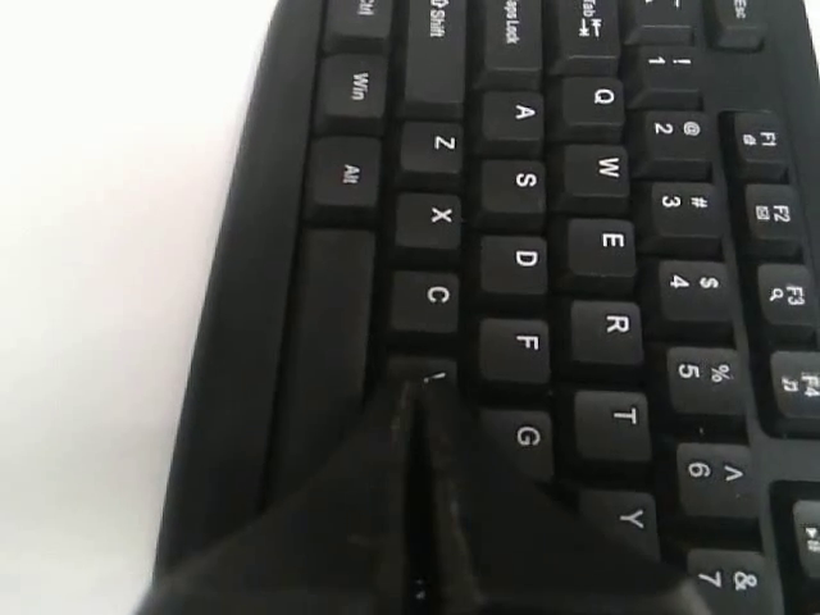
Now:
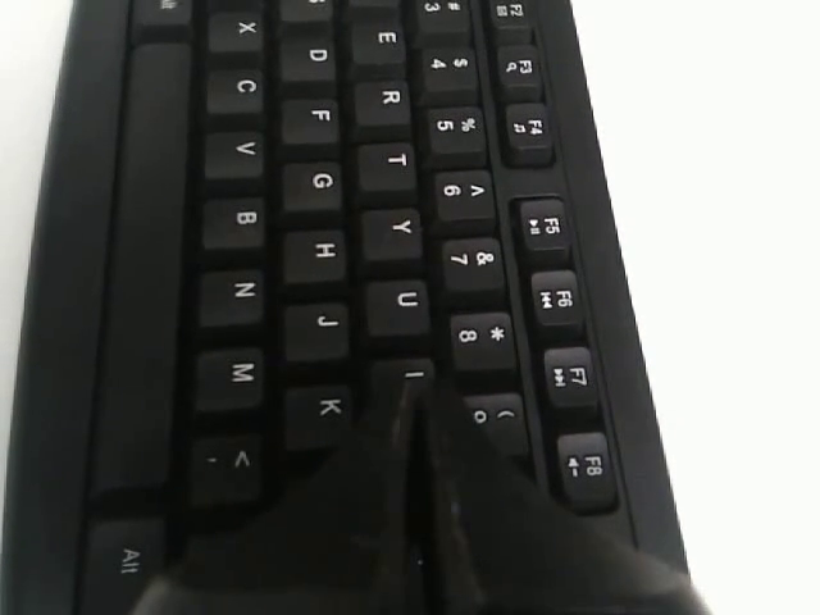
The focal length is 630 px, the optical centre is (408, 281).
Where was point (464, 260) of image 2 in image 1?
[717, 579]
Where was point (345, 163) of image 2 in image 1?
[555, 409]
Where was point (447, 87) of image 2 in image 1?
[691, 316]
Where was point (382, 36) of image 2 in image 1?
[606, 237]
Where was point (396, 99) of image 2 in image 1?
[623, 326]
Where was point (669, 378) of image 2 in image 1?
out of view
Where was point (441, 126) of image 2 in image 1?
[683, 371]
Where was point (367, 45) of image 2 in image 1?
[586, 248]
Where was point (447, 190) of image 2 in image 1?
[693, 468]
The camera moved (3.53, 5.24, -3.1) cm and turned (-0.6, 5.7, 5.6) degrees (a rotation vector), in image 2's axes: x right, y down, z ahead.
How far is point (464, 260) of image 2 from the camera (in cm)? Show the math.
Match in image 1: (717, 579)
Lens distortion: small
Without the rotation = (717, 579) rotated by (0.6, -5.7, -5.6) degrees = (667, 531)
Parallax in y = 531 − 260 = 271 px
Pixels from centre = 531 − 281 = 250 px
Depth = (focal length × move down − pixels from centre × move ahead) ÷ parallax = (630 × 5.24 − 250 × (-3.1)) ÷ 271 = (3301.2 − (-775)) ÷ 271 = 4076.2 ÷ 271 = 15.0 cm
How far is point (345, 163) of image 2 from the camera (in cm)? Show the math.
Match in image 1: (555, 409)
Lens distortion: small
Without the rotation = (555, 409) rotated by (0.6, -5.7, -5.6) degrees = (501, 388)
Parallax in y = 388 − 163 = 225 px
Pixels from centre = 388 − 281 = 107 px
Depth = (focal length × move down − pixels from centre × move ahead) ÷ parallax = (630 × 5.24 − 107 × (-3.1)) ÷ 225 = (3301.2 − (-331.7)) ÷ 225 = 3632.9 ÷ 225 = 16.1 cm
